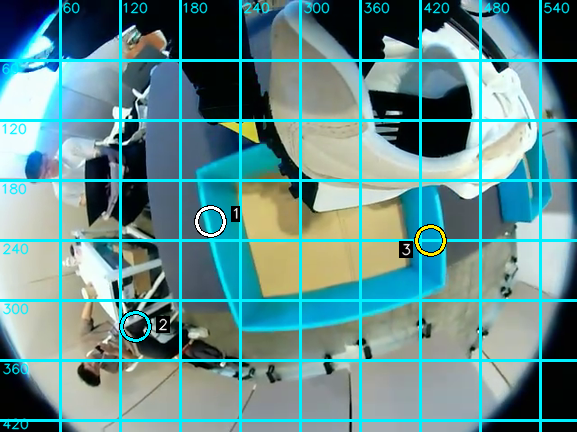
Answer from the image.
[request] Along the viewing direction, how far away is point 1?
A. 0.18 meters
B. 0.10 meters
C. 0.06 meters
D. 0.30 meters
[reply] D. 0.30 meters
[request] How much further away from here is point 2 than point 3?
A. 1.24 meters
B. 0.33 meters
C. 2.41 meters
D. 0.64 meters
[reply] D. 0.64 meters
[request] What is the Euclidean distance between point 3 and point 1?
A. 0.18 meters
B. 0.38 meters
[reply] B. 0.38 meters
